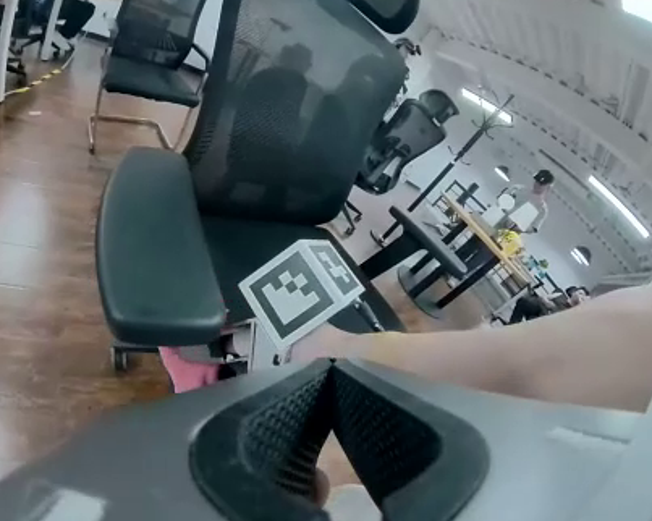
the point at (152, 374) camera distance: 583 millimetres
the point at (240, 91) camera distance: 362 millimetres
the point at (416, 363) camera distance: 171 millimetres
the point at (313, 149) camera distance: 519 millimetres
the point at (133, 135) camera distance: 1144 millimetres
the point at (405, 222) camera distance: 551 millimetres
